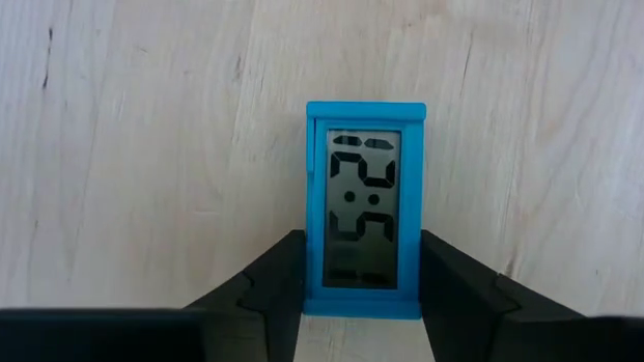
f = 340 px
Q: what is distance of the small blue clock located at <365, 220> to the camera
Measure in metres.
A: 0.098 m
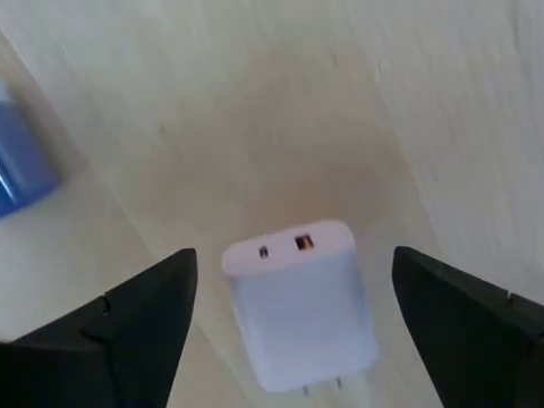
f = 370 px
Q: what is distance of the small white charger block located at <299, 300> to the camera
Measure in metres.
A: 0.108 m
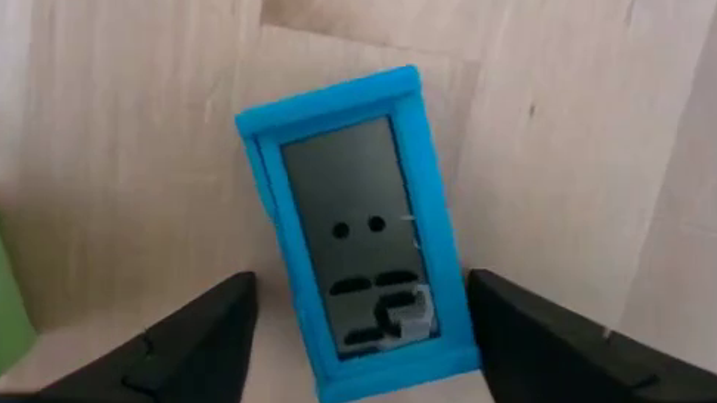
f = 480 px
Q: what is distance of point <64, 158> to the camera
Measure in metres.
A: 0.095 m
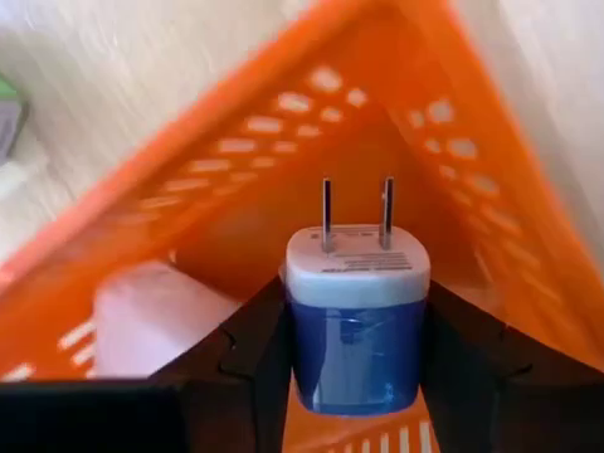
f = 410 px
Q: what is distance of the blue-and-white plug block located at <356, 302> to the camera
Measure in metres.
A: 0.080 m
